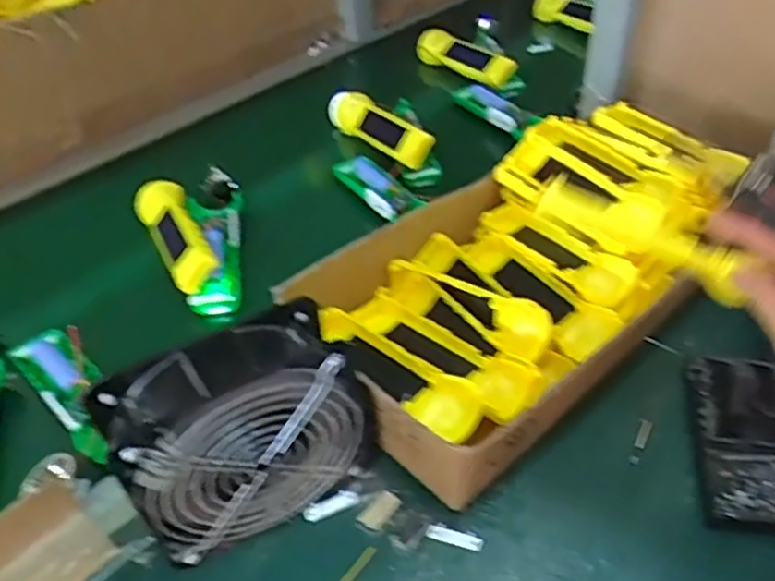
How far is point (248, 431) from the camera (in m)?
0.421
